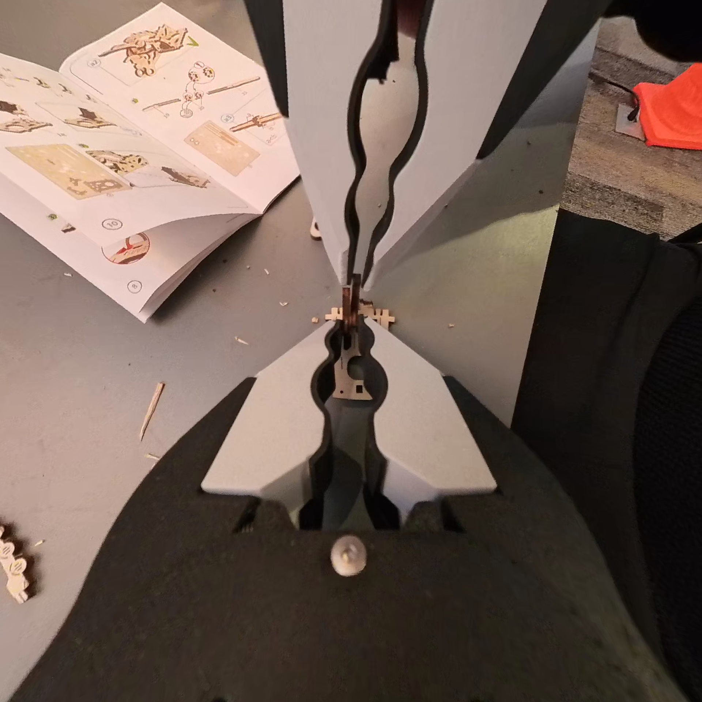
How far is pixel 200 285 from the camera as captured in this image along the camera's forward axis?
0.159m

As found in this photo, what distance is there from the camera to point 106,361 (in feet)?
0.477

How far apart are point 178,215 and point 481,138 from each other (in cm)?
12.2

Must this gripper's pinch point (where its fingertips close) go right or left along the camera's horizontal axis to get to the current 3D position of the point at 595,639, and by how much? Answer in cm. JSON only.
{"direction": "right", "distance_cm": 3.4}

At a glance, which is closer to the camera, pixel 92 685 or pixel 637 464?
pixel 92 685

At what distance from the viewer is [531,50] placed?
0.072 metres

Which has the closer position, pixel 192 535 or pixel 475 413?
pixel 192 535

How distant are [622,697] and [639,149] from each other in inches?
70.04

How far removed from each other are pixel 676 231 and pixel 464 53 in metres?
1.569

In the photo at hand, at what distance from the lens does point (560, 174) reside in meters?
0.197

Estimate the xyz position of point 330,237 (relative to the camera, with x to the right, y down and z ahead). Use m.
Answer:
(-0.008, -0.045, 0.116)

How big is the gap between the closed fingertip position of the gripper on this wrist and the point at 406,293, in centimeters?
3.9

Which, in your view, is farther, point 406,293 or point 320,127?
point 406,293

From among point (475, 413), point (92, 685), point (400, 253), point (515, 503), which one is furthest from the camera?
point (400, 253)

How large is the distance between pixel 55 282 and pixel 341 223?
0.157 m

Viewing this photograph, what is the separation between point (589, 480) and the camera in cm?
14.6

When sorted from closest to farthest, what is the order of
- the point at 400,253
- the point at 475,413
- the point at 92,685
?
the point at 92,685
the point at 475,413
the point at 400,253

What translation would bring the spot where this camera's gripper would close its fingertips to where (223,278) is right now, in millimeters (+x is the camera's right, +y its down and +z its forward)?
(-70, -24, 9)

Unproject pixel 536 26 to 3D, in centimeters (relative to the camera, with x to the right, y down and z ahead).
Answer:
(4.4, -7.6, 6.9)

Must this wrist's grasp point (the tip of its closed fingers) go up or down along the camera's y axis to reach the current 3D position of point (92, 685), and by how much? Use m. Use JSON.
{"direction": "down", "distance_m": 0.058}

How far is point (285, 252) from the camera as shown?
0.551 feet

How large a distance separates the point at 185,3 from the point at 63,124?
0.154m

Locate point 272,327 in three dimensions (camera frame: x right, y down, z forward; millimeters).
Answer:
(-42, -13, 156)

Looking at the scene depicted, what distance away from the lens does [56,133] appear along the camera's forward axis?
136 mm

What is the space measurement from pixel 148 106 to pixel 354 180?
0.583 ft

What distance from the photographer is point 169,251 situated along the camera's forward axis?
0.478 feet

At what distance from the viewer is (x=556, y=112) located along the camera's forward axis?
21.1cm
